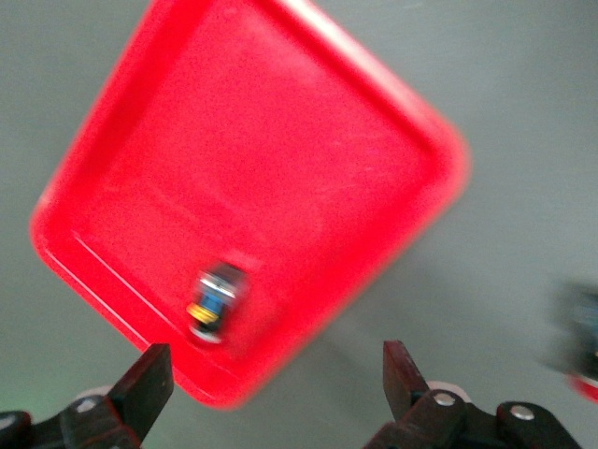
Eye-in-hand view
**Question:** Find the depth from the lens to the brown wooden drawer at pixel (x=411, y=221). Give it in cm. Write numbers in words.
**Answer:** no brown wooden drawer in this image

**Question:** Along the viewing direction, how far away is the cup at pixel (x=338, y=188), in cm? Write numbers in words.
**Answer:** not in the image

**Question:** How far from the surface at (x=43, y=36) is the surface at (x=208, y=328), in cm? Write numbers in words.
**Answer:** thirty centimetres

